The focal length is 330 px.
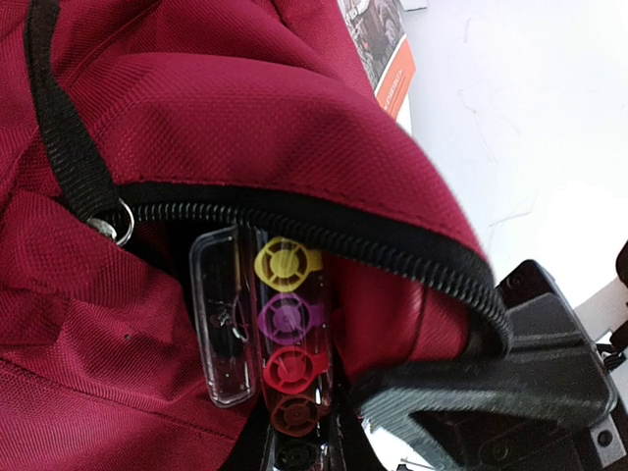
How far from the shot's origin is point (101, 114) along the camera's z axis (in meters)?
0.06

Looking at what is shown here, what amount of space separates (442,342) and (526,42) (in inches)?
22.47

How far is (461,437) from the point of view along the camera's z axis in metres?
0.09

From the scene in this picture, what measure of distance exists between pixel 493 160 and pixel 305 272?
1.817 feet

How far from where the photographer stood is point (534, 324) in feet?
0.28

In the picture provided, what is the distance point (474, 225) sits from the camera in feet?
1.86

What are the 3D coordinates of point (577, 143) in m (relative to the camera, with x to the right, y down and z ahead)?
(0.452, -0.143, 0.416)

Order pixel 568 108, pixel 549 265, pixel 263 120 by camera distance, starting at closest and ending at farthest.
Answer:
pixel 263 120, pixel 568 108, pixel 549 265

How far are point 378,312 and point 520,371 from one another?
0.04 m

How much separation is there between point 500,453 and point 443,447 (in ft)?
0.09

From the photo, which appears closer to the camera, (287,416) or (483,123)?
(287,416)

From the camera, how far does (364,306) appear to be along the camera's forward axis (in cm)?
6.9

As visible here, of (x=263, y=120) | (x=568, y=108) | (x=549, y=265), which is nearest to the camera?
(x=263, y=120)

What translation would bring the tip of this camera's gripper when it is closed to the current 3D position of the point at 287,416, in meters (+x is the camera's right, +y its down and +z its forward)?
(-0.005, -0.005, -0.018)

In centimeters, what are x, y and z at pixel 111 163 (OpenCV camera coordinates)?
(-4.1, -1.4, 6.1)

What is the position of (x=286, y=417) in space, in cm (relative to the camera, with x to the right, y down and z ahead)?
(-0.5, 4.7, 7.5)

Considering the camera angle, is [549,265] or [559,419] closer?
[559,419]

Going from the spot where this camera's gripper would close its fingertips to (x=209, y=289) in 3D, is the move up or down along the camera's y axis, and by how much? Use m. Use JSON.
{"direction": "up", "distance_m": 0.035}

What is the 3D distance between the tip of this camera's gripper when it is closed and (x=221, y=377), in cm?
2.7

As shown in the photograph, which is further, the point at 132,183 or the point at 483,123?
the point at 483,123

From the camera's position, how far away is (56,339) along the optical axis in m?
0.07

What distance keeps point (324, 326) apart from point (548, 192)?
23.05 inches

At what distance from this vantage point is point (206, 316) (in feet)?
0.30

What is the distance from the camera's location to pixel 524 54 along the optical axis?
410 millimetres

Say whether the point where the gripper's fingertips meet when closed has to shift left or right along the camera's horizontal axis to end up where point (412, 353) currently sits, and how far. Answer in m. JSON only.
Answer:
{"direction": "right", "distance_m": 0.022}

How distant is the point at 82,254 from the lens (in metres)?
0.07

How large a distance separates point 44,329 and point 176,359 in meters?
0.05
